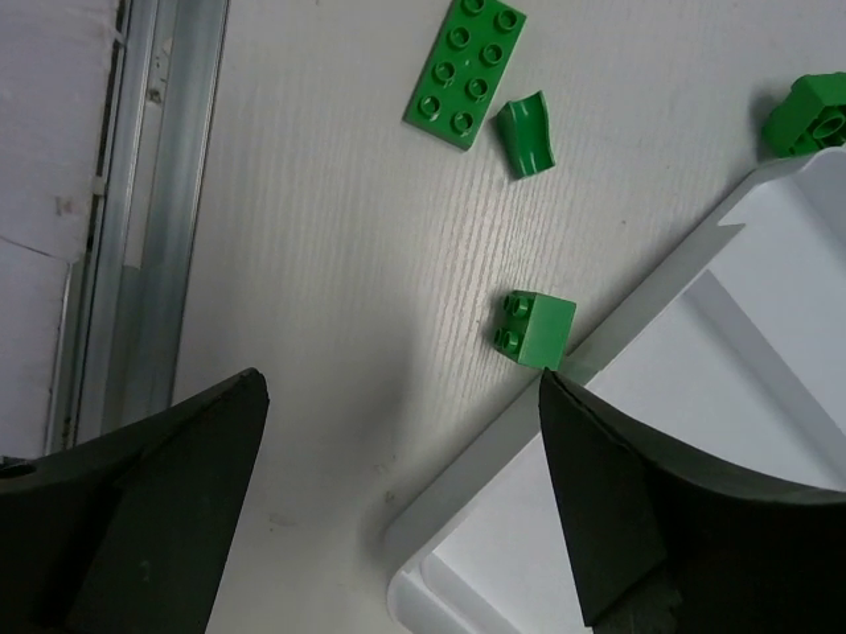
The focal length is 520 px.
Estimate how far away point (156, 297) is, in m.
0.229
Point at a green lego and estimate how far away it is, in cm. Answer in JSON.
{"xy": [480, 32], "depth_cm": 22.5}
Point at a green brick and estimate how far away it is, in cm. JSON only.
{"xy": [807, 124], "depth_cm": 23.1}
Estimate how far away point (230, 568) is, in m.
0.244
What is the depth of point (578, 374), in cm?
22.8
